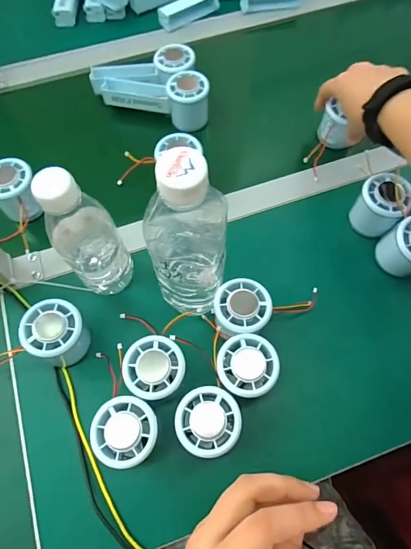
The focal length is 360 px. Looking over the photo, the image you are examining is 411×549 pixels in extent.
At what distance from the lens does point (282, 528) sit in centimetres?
20.9

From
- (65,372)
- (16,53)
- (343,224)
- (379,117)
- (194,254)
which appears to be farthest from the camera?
(16,53)

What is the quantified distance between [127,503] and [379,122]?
43.0 cm

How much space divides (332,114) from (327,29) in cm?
86.8

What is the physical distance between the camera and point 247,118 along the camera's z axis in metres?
1.328

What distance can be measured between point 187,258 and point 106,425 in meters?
0.163

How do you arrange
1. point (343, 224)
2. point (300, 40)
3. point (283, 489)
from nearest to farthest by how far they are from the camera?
1. point (283, 489)
2. point (343, 224)
3. point (300, 40)

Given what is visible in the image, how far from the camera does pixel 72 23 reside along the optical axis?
0.608 metres

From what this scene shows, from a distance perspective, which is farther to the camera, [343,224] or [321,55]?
[321,55]

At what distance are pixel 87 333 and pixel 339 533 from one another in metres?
0.427

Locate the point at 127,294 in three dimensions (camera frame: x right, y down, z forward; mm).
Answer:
(-92, 24, 431)

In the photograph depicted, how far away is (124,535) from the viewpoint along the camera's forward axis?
0.332 m

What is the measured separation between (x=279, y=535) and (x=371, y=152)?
0.444 m

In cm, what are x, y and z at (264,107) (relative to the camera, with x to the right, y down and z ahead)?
(21.0, -59.1, 128.9)

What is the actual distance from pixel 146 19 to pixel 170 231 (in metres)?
0.546

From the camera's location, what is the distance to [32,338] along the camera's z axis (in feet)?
1.123

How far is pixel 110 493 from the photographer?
13.50 inches

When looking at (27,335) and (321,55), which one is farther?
(321,55)

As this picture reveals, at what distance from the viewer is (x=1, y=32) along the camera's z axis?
0.606 meters

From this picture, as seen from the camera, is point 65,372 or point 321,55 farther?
point 321,55

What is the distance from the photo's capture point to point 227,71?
1.238m

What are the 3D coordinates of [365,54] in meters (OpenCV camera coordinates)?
(0.548, -0.752, 1.242)

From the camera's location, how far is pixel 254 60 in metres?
1.220
